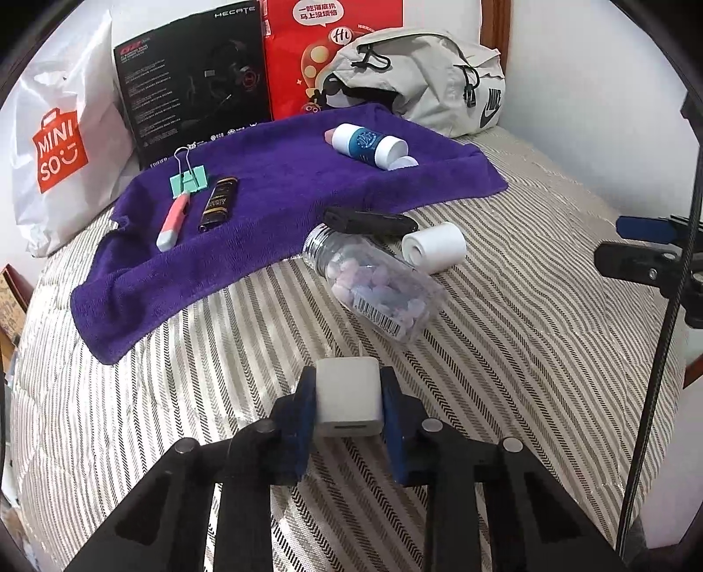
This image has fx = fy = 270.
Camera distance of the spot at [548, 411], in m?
0.109 metres

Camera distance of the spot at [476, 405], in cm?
11.6 centimetres

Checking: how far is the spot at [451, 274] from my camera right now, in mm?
168 millimetres

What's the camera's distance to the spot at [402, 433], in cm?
7.5 centimetres

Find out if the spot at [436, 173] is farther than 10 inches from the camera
No

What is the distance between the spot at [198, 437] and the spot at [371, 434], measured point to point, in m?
0.086 metres

